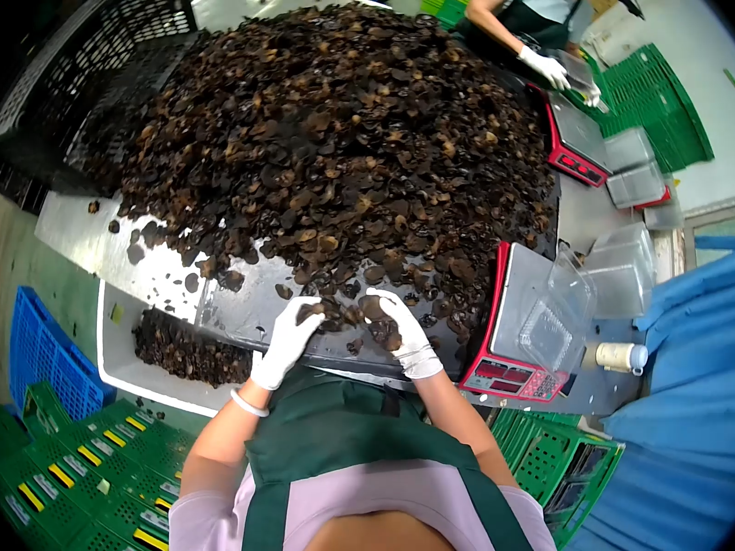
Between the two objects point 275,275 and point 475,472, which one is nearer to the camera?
point 475,472

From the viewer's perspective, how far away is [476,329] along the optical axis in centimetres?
56.0

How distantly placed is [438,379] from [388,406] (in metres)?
0.09

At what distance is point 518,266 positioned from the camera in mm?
493

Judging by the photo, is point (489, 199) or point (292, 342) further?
point (489, 199)

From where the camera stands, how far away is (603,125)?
3.162 feet

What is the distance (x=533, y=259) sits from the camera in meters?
0.50

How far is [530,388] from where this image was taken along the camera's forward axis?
530 millimetres

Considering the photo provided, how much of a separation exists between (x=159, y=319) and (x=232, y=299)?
652 mm

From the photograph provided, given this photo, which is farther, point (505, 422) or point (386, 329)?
point (505, 422)

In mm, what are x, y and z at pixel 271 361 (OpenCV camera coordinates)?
(-151, 134, 414)

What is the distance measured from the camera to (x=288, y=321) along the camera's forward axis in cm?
44.2

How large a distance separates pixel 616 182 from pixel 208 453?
144.5 centimetres

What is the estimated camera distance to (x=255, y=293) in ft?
1.62

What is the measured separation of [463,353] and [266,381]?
0.40 meters

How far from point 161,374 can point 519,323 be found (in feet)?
3.58

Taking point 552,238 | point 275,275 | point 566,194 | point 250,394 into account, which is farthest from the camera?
point 566,194

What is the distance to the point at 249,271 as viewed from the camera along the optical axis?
0.50m

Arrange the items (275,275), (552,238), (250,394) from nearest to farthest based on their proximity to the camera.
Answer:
(250,394)
(275,275)
(552,238)

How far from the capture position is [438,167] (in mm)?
497

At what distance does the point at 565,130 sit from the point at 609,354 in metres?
0.70

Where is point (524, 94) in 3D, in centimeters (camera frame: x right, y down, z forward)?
(54.5, -63.9, 72.7)

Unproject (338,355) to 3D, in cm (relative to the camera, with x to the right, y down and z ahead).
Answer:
(-5.5, 14.9, 51.2)
